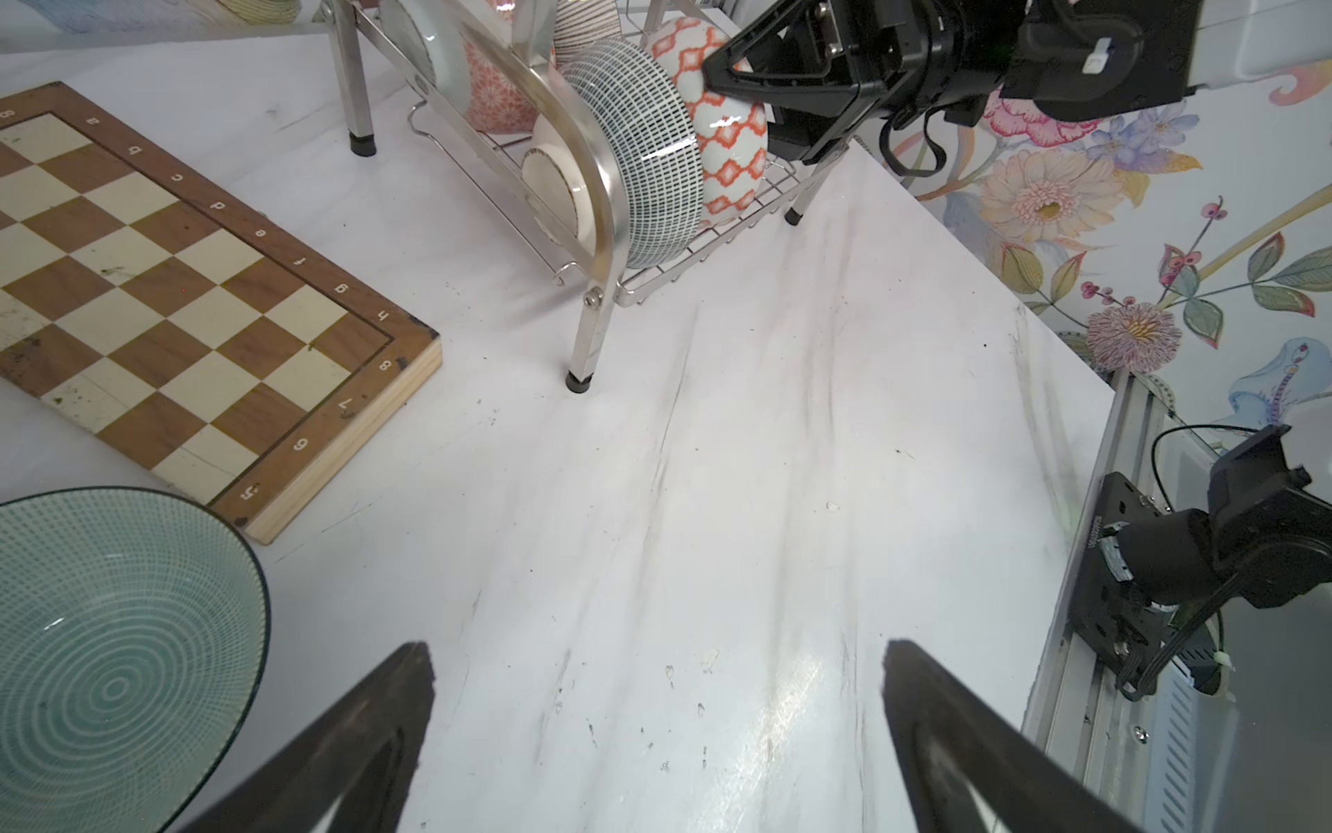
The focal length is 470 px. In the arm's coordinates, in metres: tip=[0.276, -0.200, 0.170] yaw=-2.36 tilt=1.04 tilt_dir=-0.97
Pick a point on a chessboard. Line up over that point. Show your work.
Chessboard: pixel (187, 331)
Spot straight below the gripper: (550, 696)
Offset right in the picture ≈ -0.188 m
Offset up in the picture ≈ 0.136 m
Picture right, in the arm's axes = (cos(yaw), sin(yaw)) = (cos(-2.36), sin(-2.36)) = (-0.710, -0.704)
Picture up, in the arm's axes = (-sin(yaw), cos(yaw)) = (0.704, -0.710)
Move = offset right × picture right + offset up × picture up = -0.188 × (-0.710, -0.704) + 0.136 × (0.704, -0.710) = (0.229, 0.036) m
New position = tip + move = (0.276, -0.200) + (0.229, 0.036) = (0.505, -0.164) m
Distance to move = √(0.229² + 0.036²) = 0.232 m
Lined up to begin with (within 0.02 m)? 0.232 ≥ 0.02, so no
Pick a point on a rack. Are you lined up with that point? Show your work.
Rack: pixel (529, 50)
Spot straight below the gripper: (550, 696)
Offset right in the picture ≈ -0.053 m
Offset up in the picture ≈ 0.203 m
Picture right, in the arm's axes = (cos(yaw), sin(yaw)) = (cos(-2.36), sin(-2.36)) = (-0.710, -0.704)
Picture up, in the arm's axes = (-sin(yaw), cos(yaw)) = (0.704, -0.710)
Move = offset right × picture right + offset up × picture up = -0.053 × (-0.710, -0.704) + 0.203 × (0.704, -0.710) = (0.181, -0.107) m
New position = tip + move = (0.276, -0.200) + (0.181, -0.107) = (0.457, -0.307) m
Distance to move = √(0.181² + (-0.107)²) = 0.210 m
Lined up (within 0.02 m)? 0.210 ≥ 0.02, so no
